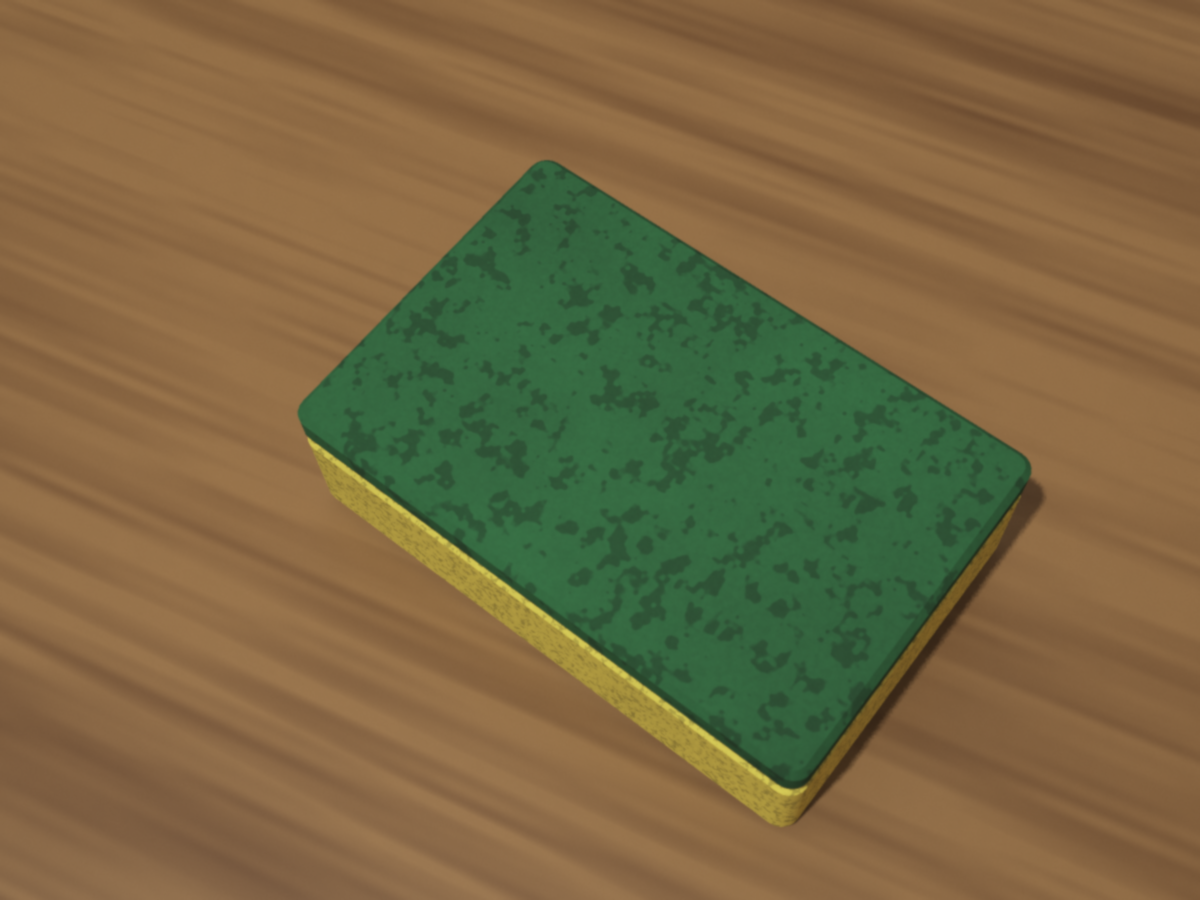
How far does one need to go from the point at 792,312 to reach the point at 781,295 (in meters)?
0.033

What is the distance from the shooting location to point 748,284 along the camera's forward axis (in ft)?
0.743

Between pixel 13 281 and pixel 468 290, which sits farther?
pixel 13 281

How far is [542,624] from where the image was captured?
216 millimetres

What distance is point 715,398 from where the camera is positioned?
0.218m

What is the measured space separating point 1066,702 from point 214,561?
4.94 inches

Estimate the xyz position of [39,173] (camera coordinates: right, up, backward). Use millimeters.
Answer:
(-96, 47, -272)

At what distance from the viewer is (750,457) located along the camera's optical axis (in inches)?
8.42

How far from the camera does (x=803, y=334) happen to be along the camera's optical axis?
0.222 meters

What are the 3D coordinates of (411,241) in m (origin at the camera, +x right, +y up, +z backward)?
(-0.031, 0.034, -0.263)

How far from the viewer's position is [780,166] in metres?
0.268

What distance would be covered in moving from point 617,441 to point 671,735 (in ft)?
0.132

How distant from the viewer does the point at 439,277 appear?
229 mm

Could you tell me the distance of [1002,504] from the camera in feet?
0.688

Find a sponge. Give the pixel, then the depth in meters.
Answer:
(665, 482), 0.213 meters

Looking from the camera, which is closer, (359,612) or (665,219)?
(359,612)

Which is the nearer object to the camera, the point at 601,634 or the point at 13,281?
the point at 601,634
